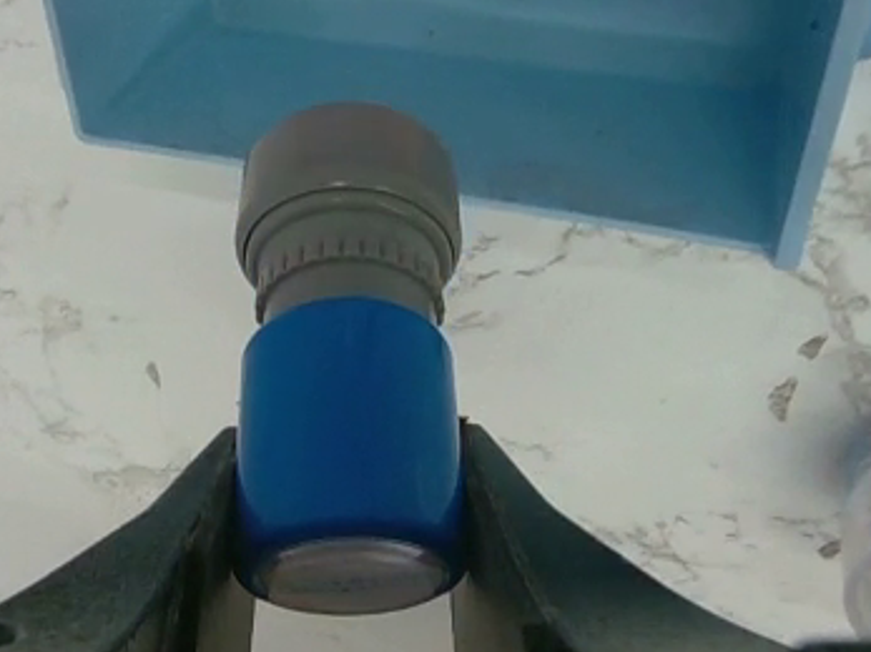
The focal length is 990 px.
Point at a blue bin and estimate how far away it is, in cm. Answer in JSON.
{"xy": [621, 23], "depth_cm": 24.7}
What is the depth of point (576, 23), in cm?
25.1
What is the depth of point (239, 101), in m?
0.251
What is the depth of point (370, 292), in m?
0.122
